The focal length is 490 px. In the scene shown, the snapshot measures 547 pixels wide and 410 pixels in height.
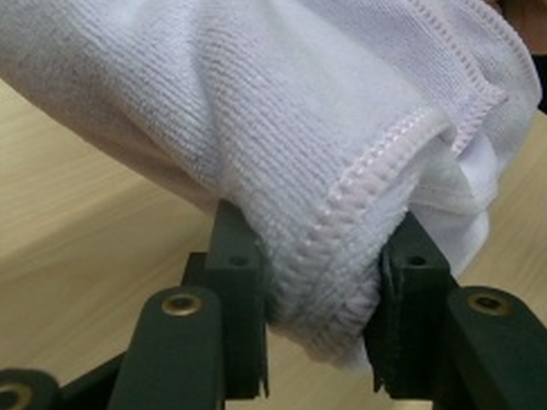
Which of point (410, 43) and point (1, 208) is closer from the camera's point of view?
point (410, 43)

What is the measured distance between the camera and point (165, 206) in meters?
0.304

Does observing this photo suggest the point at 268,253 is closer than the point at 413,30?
Yes

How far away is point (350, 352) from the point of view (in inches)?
3.64

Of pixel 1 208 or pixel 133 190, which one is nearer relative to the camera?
pixel 1 208

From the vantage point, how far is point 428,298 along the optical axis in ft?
0.261

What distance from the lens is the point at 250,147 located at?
87 mm

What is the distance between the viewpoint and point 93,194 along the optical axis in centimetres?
29.1

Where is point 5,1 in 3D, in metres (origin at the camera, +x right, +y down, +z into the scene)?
(-0.054, -0.041, 0.095)

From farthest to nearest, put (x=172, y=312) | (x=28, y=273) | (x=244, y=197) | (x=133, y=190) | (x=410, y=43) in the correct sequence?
(x=133, y=190) > (x=28, y=273) > (x=410, y=43) > (x=244, y=197) > (x=172, y=312)

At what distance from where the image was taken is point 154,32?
0.092m

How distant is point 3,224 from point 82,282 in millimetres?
56

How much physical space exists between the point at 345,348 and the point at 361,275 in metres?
0.015

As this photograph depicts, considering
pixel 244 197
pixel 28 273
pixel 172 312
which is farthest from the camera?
pixel 28 273

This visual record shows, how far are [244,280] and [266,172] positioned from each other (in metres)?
0.020

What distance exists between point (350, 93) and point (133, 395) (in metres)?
0.065

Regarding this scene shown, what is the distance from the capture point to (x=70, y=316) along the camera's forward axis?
9.48 inches

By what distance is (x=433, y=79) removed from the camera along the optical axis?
153 mm

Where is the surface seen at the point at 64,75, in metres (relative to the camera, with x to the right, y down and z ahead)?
(-0.042, -0.026, 0.097)

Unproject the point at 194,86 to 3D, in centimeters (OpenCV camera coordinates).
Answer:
(-1.5, -2.2, 9.1)

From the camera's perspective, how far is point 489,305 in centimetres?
7.3
